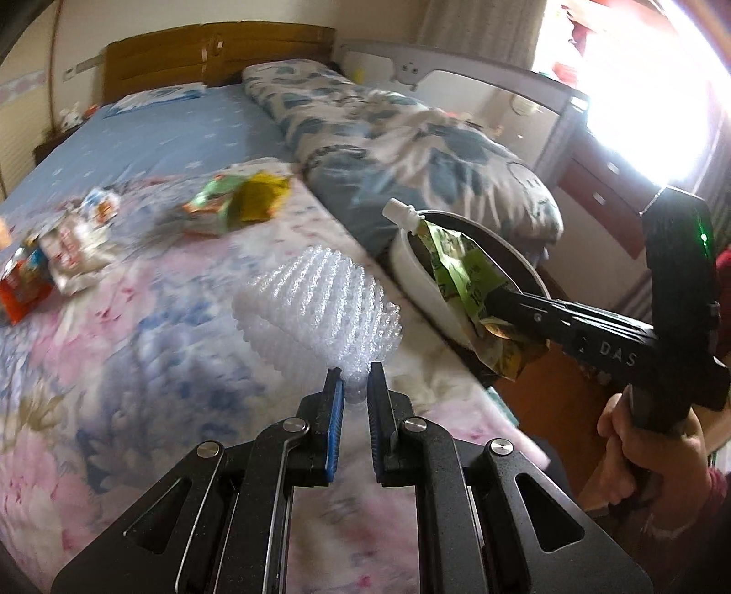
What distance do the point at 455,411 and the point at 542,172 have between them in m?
0.85

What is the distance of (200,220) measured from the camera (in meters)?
0.24

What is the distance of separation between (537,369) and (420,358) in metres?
1.20

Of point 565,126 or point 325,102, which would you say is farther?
point 325,102

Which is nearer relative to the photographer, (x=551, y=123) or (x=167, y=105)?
(x=551, y=123)

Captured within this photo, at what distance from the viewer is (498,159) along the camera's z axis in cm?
49.3

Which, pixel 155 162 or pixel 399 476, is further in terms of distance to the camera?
pixel 155 162

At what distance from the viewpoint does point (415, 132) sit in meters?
0.56

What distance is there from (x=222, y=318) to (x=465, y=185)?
0.40 m

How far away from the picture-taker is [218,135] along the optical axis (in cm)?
68.9

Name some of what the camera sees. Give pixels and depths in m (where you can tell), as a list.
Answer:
- folded blue-flowered quilt (411, 151): 0.442 m
- white foam fruit net (320, 306)
- pouch (457, 270): 0.155 m

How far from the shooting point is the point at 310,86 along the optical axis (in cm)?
110.6

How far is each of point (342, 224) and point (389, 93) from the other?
3.038ft

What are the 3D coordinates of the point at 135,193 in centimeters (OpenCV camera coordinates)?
(-30.8, -15.1, 29.1)

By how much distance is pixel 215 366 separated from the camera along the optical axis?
171mm

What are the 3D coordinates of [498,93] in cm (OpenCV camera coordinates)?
(52.5, -74.0, 70.5)

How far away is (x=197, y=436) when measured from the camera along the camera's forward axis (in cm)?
13.7

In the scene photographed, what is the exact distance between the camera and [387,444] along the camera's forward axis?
0.07 meters
